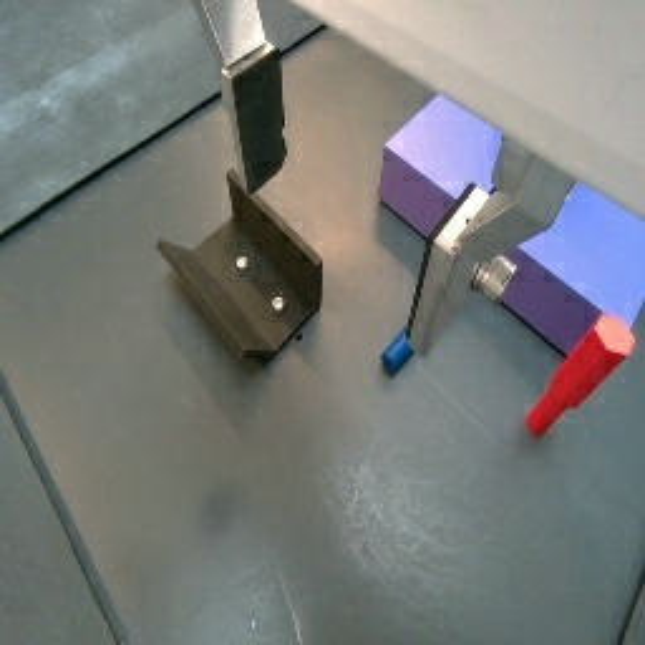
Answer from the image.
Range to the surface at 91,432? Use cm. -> The camera is 30.4 cm from the surface at 91,432.
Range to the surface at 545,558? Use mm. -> Around 268 mm.
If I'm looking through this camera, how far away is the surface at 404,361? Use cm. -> 32.3 cm from the camera.
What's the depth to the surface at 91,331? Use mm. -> Estimated at 344 mm.
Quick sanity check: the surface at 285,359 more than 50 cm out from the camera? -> Nope
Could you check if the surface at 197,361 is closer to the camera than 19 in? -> Yep
